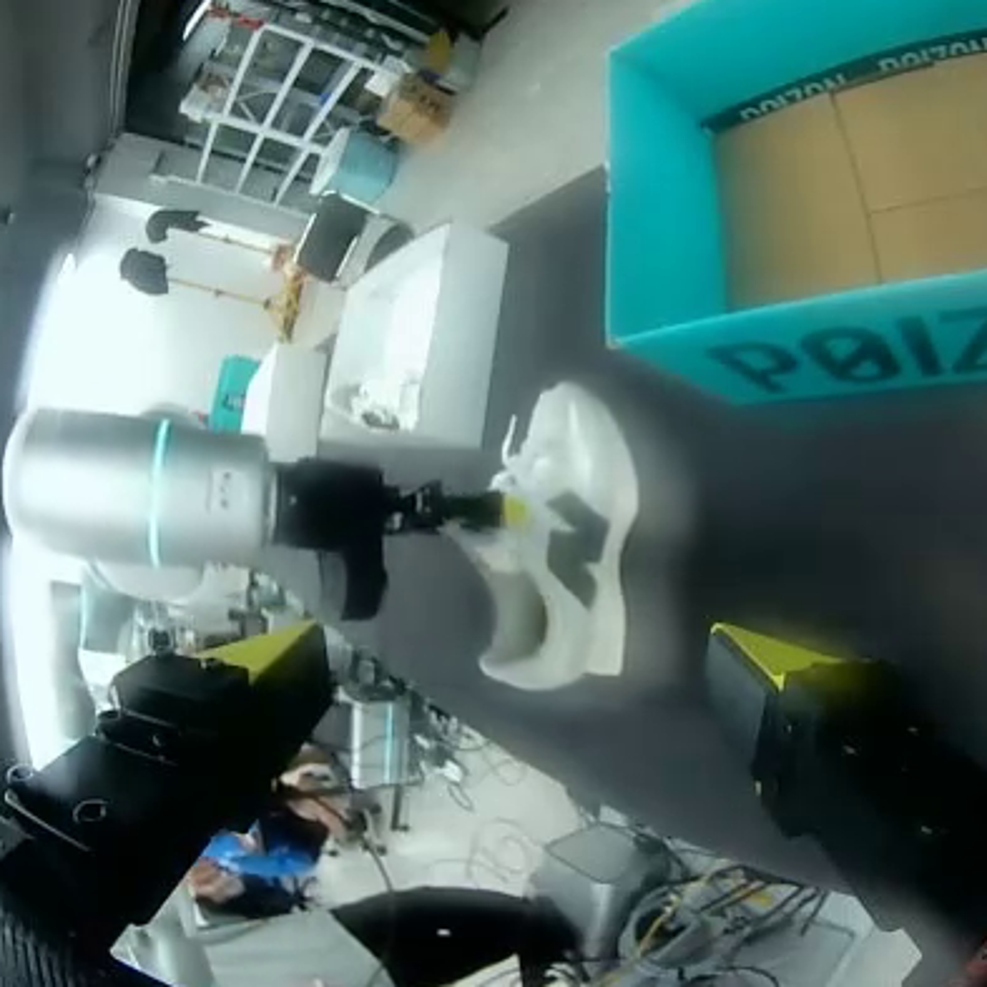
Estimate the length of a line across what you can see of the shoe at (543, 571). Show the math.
Actual size ≈ 28.2 cm
Edges: (532, 689), (561, 384)
Size in the image = √((561 − 532)² + (689 − 384)²) = 306 px
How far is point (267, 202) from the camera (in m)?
4.297
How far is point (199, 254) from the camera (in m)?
3.966
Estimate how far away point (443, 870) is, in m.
1.759
